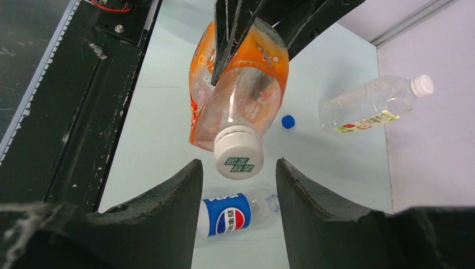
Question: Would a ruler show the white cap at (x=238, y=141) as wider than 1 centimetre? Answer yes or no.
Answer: Yes.

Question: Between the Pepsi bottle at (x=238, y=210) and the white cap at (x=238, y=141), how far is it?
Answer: 28.1 centimetres.

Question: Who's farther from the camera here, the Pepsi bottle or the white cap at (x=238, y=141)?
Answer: The Pepsi bottle.

